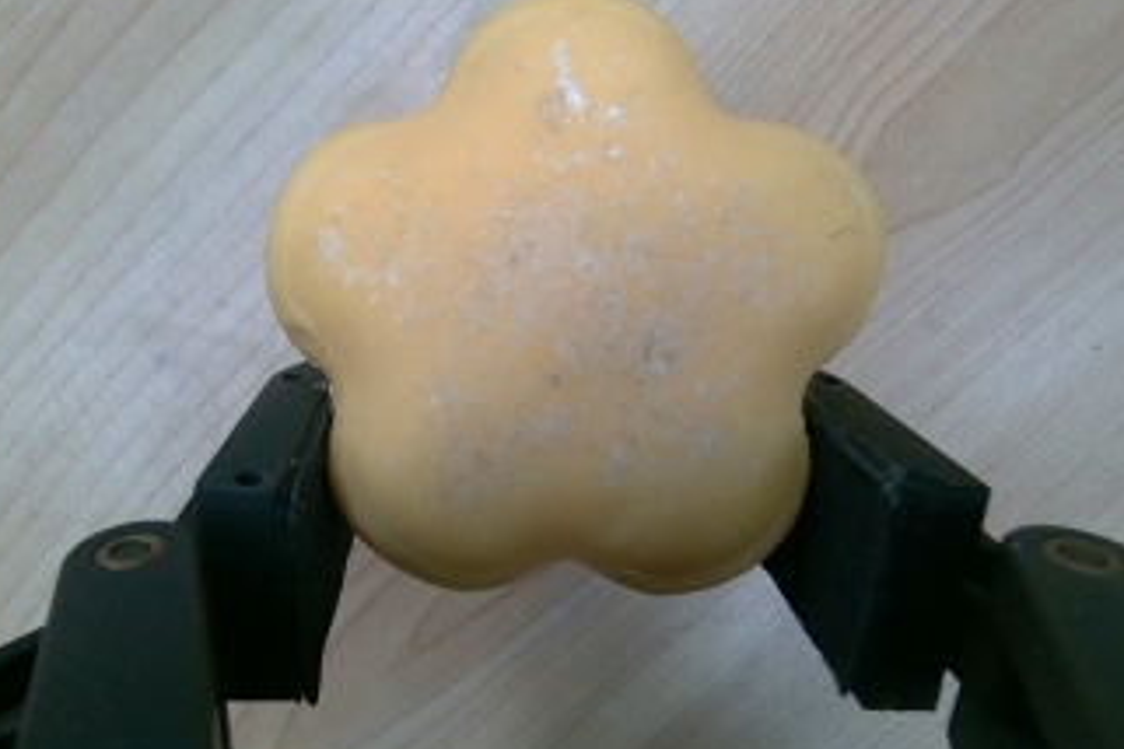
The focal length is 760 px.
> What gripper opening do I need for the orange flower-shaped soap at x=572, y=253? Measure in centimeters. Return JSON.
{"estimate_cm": 5.9}
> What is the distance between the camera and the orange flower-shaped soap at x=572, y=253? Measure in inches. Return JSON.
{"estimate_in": 2.7}
